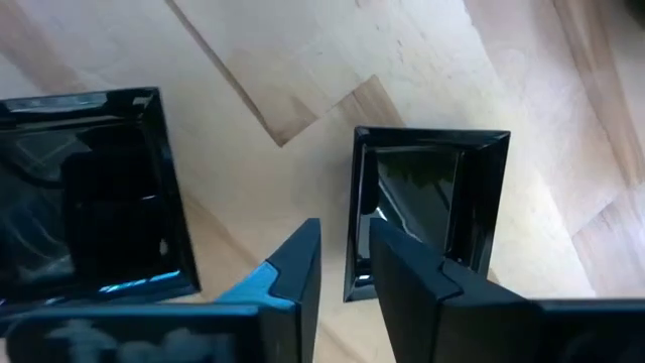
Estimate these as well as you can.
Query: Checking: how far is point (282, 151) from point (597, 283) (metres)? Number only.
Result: 0.186
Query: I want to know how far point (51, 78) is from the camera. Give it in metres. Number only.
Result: 0.092
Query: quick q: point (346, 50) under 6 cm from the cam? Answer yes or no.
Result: no
